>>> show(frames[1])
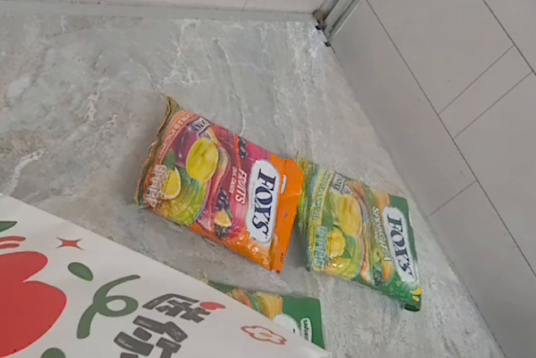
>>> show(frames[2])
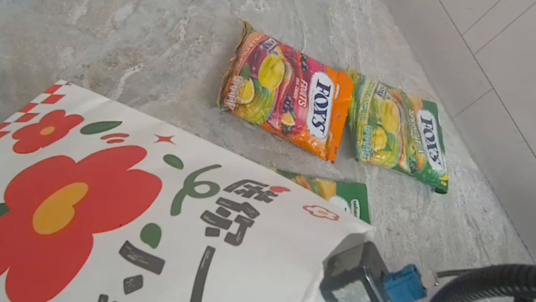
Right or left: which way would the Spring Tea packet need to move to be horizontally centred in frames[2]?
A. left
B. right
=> A
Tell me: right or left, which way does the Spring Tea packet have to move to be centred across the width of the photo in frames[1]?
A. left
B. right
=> A
